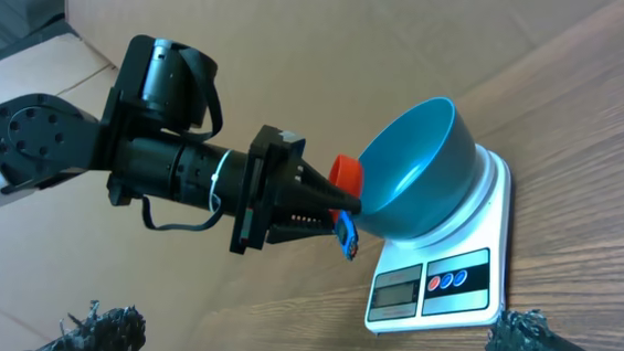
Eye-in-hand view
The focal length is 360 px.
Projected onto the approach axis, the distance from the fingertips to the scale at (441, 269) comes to 20.6 cm.
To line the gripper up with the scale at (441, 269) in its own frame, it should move 11.2 cm right and 13.0 cm down.
